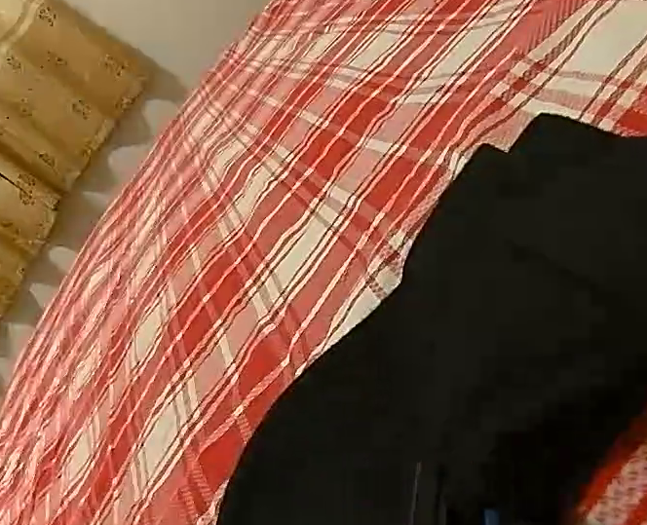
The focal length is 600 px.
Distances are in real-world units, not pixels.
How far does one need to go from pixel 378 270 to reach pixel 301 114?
318mm

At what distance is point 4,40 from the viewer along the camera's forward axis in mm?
1898

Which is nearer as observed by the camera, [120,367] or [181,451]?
[181,451]

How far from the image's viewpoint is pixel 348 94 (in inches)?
18.84

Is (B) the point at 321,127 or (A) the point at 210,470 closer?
(A) the point at 210,470

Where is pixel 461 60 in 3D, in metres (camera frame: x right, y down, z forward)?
(0.079, -0.125, 0.346)

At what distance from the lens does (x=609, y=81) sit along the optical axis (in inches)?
7.85

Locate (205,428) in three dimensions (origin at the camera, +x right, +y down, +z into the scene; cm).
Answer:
(-7.4, 9.7, 34.7)

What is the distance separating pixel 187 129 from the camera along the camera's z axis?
1096 millimetres

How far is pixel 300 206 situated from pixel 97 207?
208.1 centimetres

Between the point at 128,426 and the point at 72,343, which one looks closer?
the point at 128,426

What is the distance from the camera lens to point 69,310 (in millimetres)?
1092

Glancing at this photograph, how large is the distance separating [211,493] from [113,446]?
0.230 meters

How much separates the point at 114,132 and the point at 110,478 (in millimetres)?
1981

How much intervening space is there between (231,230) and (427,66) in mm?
223

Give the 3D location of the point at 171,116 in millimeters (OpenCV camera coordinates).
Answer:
(-604, -566, 2238)

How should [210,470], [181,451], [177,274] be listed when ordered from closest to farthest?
[210,470]
[181,451]
[177,274]

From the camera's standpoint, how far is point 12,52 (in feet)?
6.312

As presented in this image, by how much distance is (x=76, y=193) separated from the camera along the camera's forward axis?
7.347 feet

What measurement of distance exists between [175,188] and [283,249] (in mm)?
490

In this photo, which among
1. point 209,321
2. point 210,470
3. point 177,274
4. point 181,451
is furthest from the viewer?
point 177,274

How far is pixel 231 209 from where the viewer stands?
0.551 meters

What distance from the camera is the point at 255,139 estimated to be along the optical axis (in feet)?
2.091
